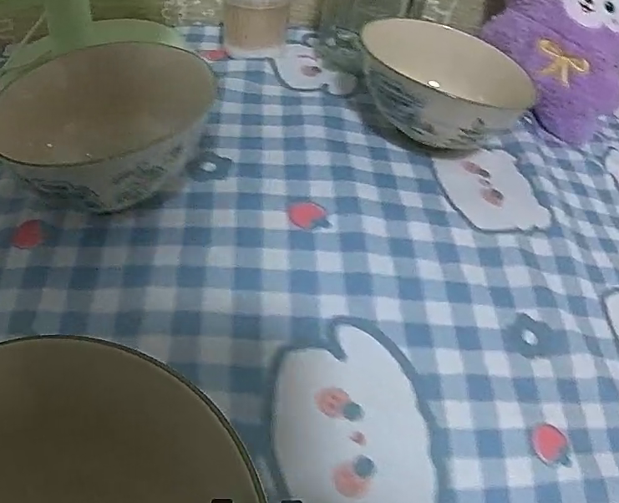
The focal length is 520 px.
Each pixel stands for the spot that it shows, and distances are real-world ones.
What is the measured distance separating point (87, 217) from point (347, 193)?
6.12 inches

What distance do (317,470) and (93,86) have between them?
255mm

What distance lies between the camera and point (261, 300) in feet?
0.844

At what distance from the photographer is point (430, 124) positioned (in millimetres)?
319

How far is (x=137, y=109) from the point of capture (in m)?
0.295

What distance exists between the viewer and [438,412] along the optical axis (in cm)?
22.9

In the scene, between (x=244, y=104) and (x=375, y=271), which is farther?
(x=244, y=104)

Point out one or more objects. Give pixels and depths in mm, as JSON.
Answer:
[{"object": "purple plush toy", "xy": [578, 31], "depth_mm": 365}, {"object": "smaller decorated bowl", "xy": [447, 80], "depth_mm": 376}]

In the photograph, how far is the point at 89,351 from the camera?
0.134 m

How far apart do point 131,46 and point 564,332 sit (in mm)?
307

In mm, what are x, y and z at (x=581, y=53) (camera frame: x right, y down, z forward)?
(229, -181, 373)

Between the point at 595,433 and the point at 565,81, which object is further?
the point at 565,81

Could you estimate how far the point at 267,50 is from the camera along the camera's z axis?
422 millimetres

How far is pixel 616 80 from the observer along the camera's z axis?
386mm

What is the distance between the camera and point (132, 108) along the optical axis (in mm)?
295

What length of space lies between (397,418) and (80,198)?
0.185 metres

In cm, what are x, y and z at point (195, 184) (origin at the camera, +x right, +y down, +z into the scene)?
(-6.8, -4.3, 30.9)

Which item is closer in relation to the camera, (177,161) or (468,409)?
(468,409)
